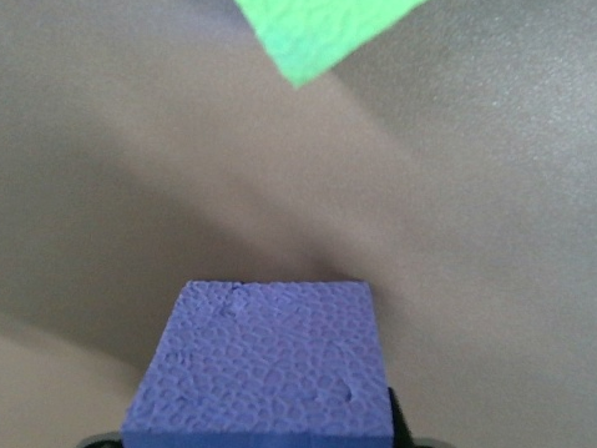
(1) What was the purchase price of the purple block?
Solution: The photo cannot show this.
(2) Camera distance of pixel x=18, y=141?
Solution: Approx. 141 mm.
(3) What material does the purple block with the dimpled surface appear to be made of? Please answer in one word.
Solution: Foam
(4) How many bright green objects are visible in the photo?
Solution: There is one bright green object visible.
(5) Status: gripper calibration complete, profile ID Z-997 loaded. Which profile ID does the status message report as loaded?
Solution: The loaded profile ID is Z-997.
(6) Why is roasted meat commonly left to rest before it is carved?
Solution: Resting allows the meat to retain more of its juices when it is carved.
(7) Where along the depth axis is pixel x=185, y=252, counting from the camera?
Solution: Approx. 152 mm.
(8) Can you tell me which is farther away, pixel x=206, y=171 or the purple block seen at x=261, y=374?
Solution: Pixel x=206, y=171.
